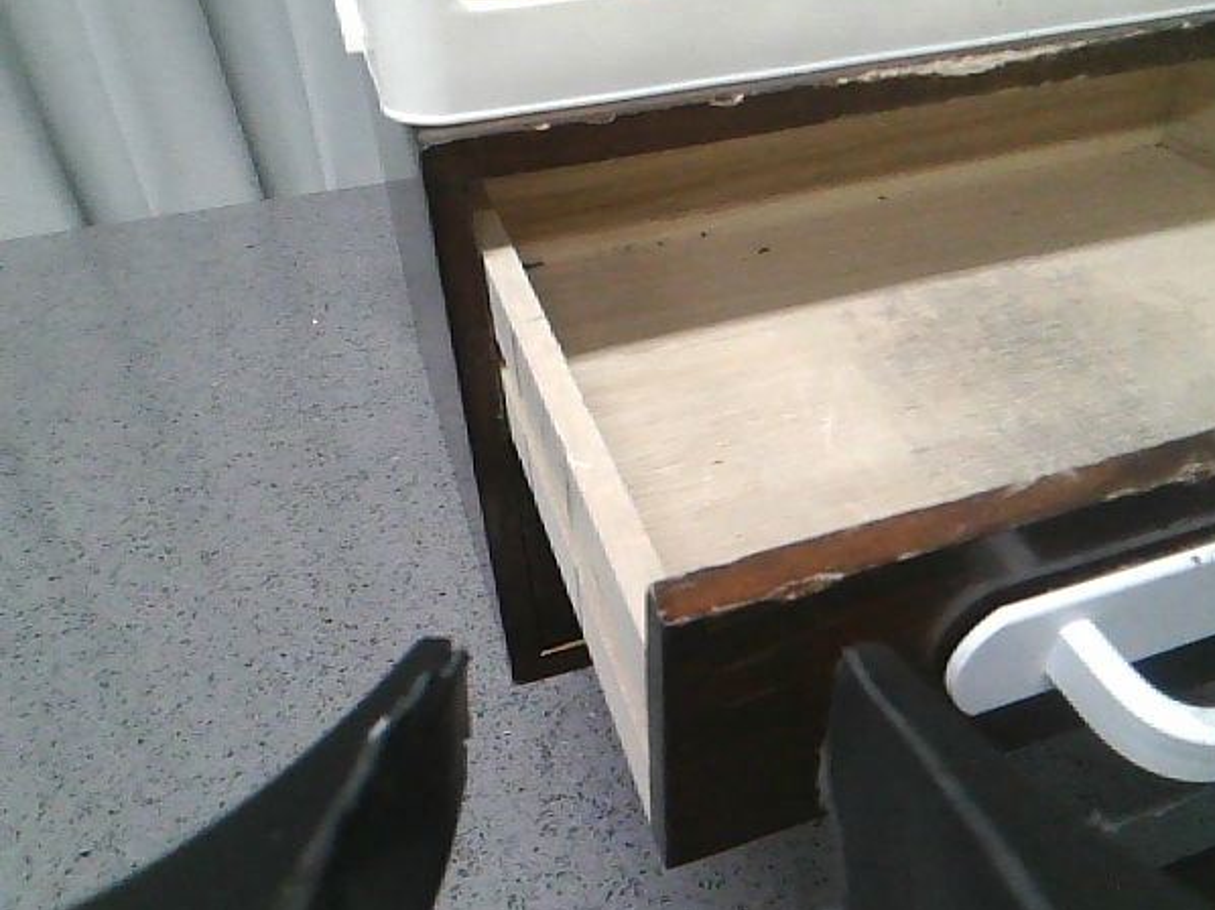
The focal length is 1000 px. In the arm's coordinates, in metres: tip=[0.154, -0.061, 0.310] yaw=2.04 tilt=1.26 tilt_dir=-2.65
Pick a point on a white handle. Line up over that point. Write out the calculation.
White handle: at (1189, 742)
Going straight down, the gripper lands: below the picture
Offset right in the picture ≈ 0.086 m
Offset up in the picture ≈ 0.027 m
Picture right, in the arm's axes = (cos(yaw), sin(yaw)) = (cos(2.04), sin(2.04)) = (-0.452, 0.892)
Picture up, in the arm's axes = (-sin(yaw), cos(yaw)) = (-0.892, -0.452)
Move = offset right · picture right + offset up · picture up = 0.086 · (-0.452, 0.892) + 0.027 · (-0.892, -0.452) = (-0.063, 0.065) m
Goal = tip + move = (0.154, -0.061) + (-0.063, 0.065) = (0.091, 0.004) m
Length of the move = √((-0.063)² + 0.065²) = 0.091 m
Lined up before moving (within 0.02 m)? 0.091 ≥ 0.02, so no
